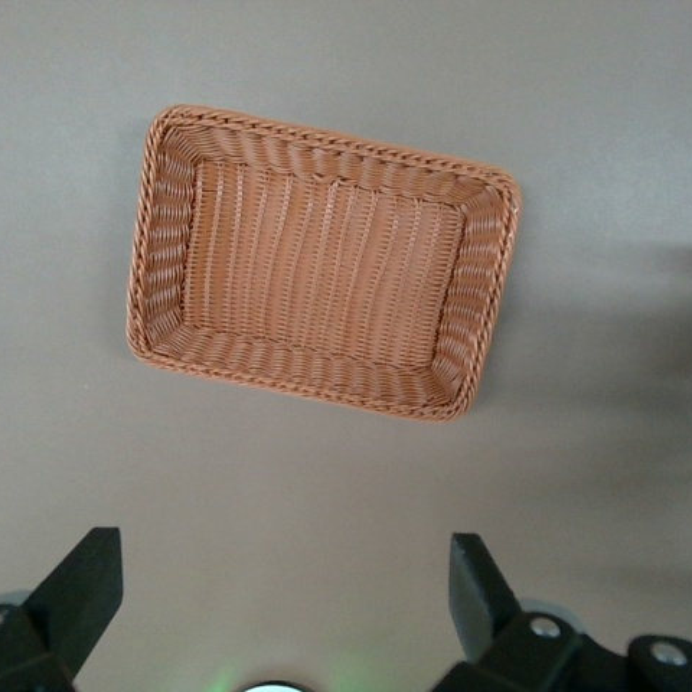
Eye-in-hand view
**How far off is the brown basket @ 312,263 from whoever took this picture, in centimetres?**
57.7 centimetres.

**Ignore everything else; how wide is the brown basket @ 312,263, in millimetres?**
243 millimetres.

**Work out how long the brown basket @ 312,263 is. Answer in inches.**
13.5 inches.

